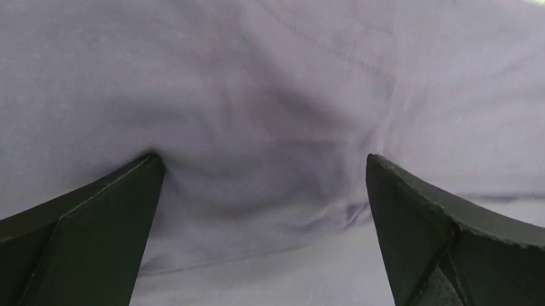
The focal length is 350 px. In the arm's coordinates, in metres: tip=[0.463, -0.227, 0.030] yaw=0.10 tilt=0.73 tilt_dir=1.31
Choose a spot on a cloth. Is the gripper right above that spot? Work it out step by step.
Cloth: at (226, 29)
Going straight down, the gripper lands at: (254, 152)
Error right in the image ≈ -0.011 m
Error up in the image ≈ 0.054 m
Image right, in the arm's axes = (cos(yaw), sin(yaw)) = (cos(0.10), sin(0.10)) = (0.995, 0.100)
Image up, in the arm's axes = (-sin(yaw), cos(yaw)) = (-0.100, 0.995)
Move = error right * image right + error up * image up = -0.011 * (0.995, 0.100) + 0.054 * (-0.100, 0.995) = (-0.016, 0.053) m
New position = tip + move = (0.463, -0.227) + (-0.016, 0.053) = (0.447, -0.174) m
Distance to move = sqrt((-0.016)^2 + 0.053^2) = 0.055 m
Lined up (within 0.02 m)? 0.055 >= 0.02, so no
